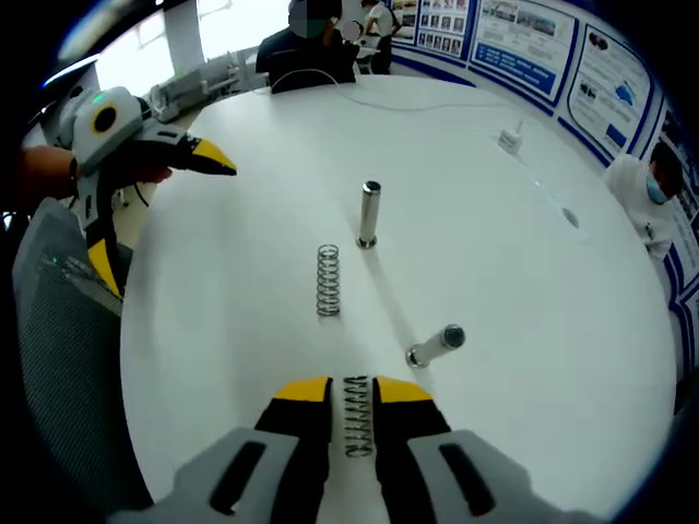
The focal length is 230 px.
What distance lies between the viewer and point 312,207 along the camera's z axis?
8.16 inches

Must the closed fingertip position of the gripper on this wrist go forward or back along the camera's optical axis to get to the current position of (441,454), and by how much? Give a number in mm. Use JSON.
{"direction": "back", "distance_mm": 76}

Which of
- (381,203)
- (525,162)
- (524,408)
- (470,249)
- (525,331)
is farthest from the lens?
(525,162)

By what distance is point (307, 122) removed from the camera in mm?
311

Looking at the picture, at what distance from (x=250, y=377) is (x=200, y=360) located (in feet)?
0.145

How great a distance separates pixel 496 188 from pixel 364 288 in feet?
0.735

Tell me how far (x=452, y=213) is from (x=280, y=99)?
45.7cm

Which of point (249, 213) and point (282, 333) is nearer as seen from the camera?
point (282, 333)

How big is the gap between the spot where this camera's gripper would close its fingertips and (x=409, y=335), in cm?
4.5

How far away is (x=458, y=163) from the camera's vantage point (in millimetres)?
261

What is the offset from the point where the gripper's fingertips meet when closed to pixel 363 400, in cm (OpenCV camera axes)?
(0.2, 1.9, 0.1)

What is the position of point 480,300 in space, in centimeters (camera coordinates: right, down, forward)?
(10.1, 2.5, 16.3)

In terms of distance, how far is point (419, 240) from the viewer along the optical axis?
190 mm

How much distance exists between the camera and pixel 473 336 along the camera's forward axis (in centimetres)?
14.8

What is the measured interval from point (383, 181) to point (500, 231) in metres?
0.135

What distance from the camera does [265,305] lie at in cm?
15.8

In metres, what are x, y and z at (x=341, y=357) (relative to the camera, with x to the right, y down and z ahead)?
(-0.008, 0.057, 0.141)

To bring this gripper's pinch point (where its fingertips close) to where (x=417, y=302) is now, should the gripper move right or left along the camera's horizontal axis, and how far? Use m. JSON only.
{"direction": "right", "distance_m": 0.043}

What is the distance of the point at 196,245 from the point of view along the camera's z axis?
0.184 meters

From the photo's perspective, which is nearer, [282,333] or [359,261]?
[282,333]

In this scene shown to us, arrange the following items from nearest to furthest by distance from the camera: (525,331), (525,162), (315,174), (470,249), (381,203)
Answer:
(525,331), (470,249), (381,203), (315,174), (525,162)

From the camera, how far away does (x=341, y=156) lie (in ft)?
0.833

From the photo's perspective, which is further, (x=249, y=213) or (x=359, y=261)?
(x=249, y=213)

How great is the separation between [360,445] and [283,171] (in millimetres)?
268

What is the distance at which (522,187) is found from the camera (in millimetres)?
251

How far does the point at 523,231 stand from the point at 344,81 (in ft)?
1.863

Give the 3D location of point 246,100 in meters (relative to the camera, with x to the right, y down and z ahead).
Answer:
(-0.271, -0.427, 0.416)
